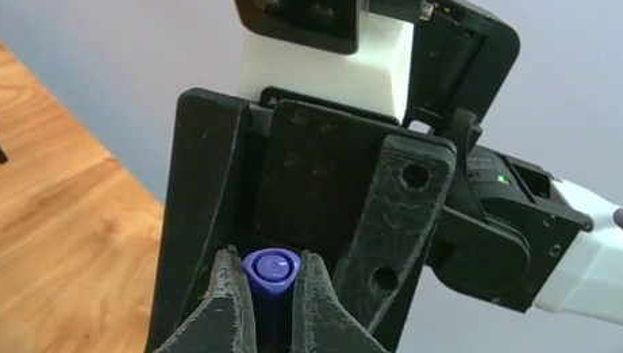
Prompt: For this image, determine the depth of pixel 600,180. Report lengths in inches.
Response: ~24.3 in

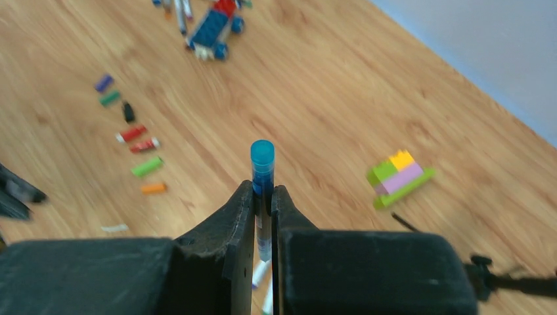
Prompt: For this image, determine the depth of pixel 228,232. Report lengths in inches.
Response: ~3.2 in

